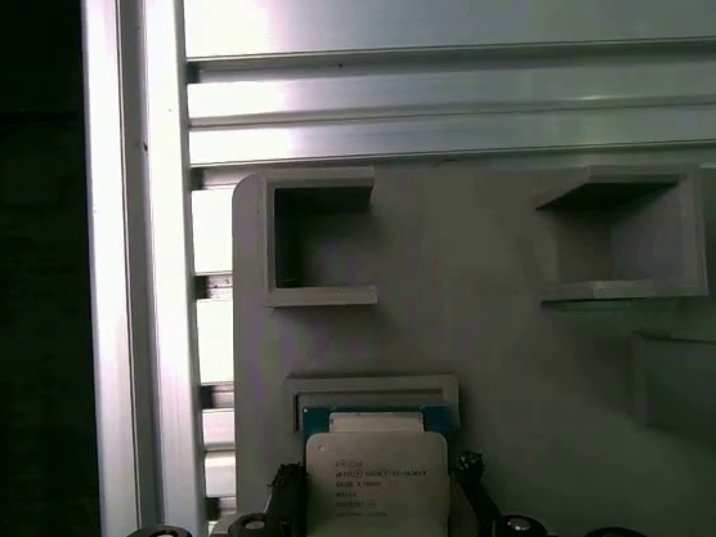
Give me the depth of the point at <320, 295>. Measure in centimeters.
14.1 centimeters
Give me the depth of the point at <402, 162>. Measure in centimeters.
19.1 centimeters
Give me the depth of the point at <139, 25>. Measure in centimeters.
19.0 centimeters
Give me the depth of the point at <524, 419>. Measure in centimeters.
17.9 centimeters
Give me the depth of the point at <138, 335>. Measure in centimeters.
18.2 centimeters
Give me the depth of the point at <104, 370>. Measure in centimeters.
17.9 centimeters
